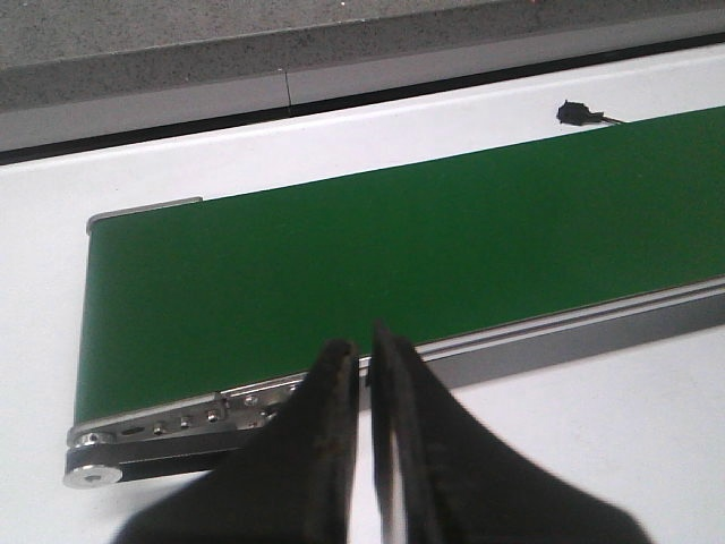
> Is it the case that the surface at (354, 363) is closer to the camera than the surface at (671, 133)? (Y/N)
Y
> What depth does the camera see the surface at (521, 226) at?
0.381 metres
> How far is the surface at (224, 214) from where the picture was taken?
0.392 metres
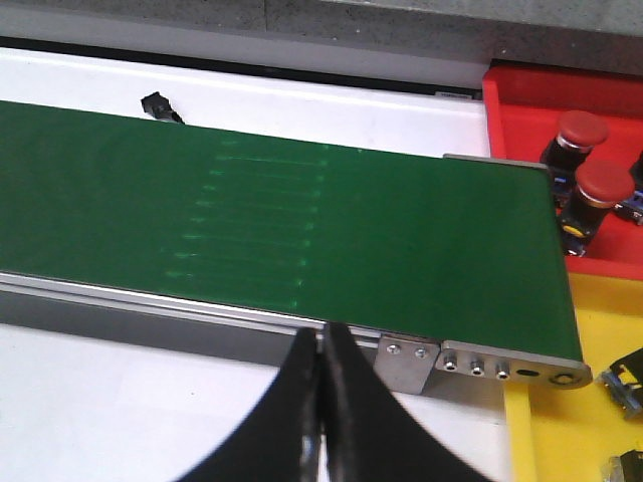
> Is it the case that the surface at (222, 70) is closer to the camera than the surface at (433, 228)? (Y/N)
N
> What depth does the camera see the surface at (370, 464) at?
0.063 metres
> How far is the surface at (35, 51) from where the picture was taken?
0.564 metres
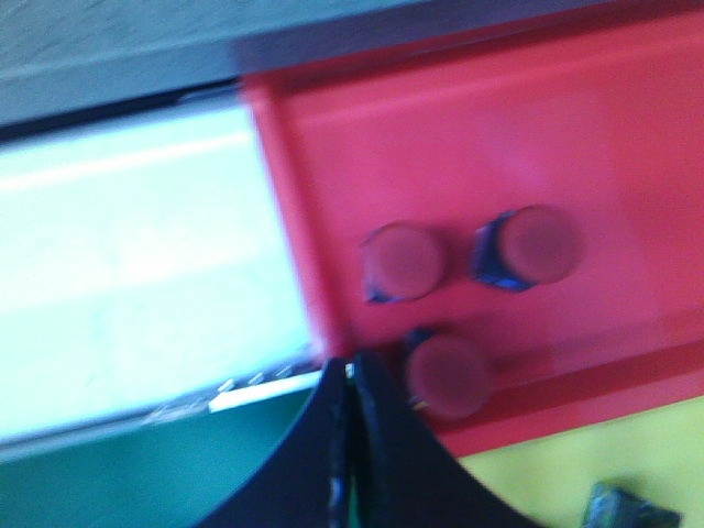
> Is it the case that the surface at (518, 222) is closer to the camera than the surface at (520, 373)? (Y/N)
Y
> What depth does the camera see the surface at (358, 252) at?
0.327 metres
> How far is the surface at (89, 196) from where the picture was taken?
0.329 metres
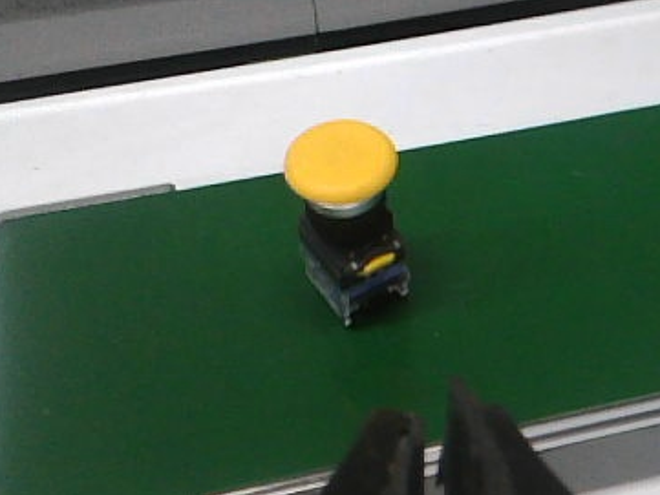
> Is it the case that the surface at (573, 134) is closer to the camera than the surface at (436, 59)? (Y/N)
Y
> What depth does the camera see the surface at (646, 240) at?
0.362 metres
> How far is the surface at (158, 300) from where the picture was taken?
0.369 metres
